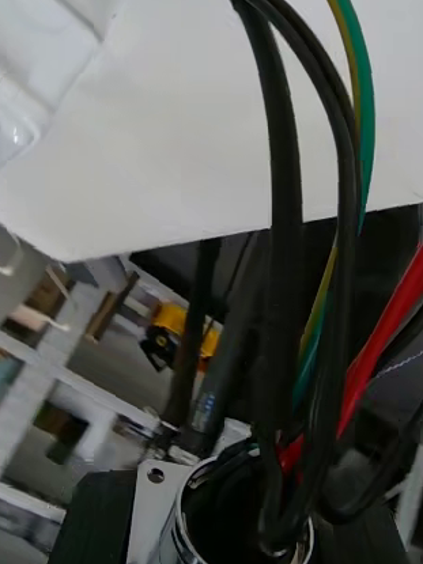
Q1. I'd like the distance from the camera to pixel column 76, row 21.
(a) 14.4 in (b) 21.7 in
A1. a

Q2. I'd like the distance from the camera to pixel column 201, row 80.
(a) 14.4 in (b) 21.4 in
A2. a

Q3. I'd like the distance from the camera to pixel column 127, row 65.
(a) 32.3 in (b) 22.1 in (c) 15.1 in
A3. c

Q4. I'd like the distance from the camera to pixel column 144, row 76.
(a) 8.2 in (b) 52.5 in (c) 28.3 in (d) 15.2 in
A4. d

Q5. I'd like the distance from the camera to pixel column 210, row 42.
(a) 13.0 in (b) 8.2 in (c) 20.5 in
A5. a

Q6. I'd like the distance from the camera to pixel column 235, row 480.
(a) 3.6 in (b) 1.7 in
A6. a

